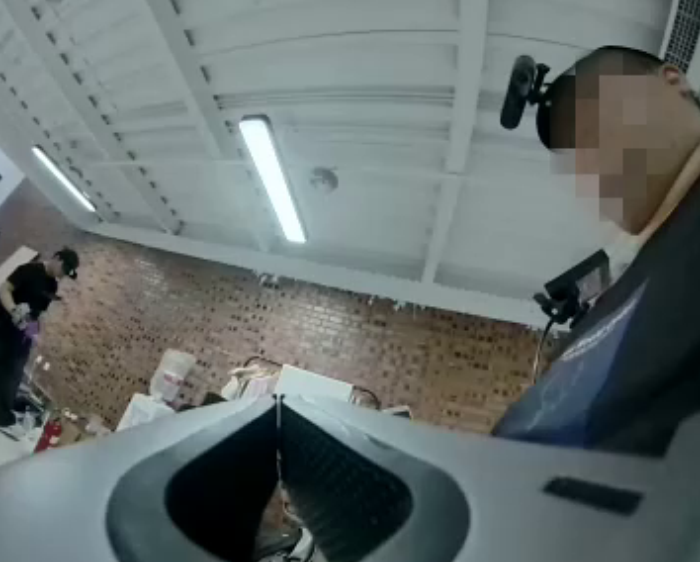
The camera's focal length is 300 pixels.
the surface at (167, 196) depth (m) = 3.09
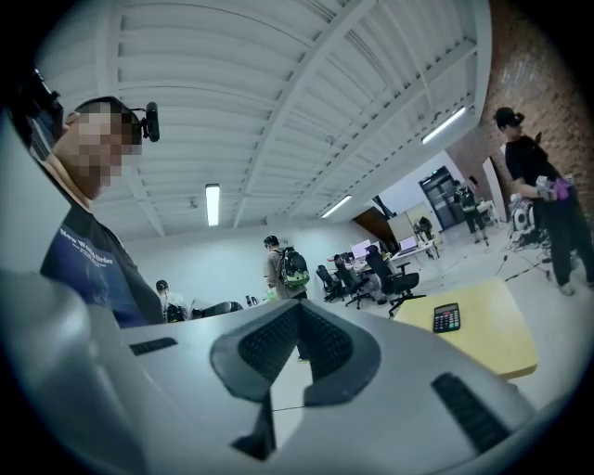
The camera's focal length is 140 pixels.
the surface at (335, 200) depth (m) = 4.44
